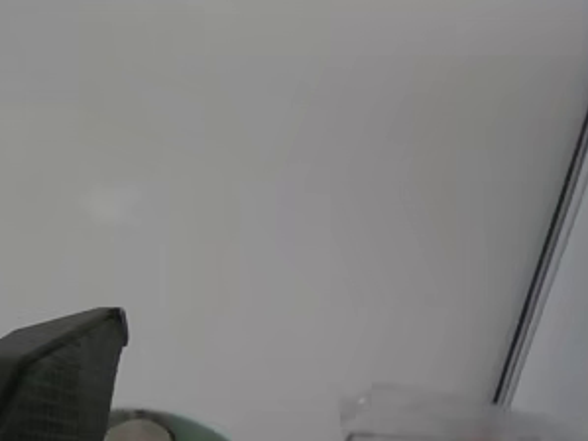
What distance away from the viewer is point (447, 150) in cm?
85.7

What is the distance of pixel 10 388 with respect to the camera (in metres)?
0.072

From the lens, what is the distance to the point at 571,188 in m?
0.934

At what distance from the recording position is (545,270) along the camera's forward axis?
0.961 metres

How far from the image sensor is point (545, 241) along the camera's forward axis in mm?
956

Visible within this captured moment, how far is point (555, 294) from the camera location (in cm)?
100.2
